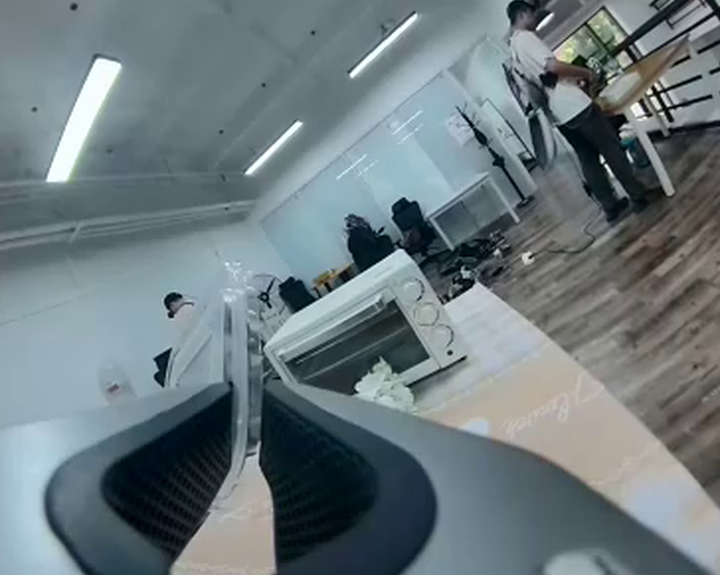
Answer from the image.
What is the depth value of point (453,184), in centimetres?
458.9 cm

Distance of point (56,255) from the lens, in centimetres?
217.2 cm

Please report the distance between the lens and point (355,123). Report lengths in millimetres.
4626 mm

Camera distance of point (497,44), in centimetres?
382.3 cm

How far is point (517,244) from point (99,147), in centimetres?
498.0 cm

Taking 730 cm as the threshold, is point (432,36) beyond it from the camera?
no

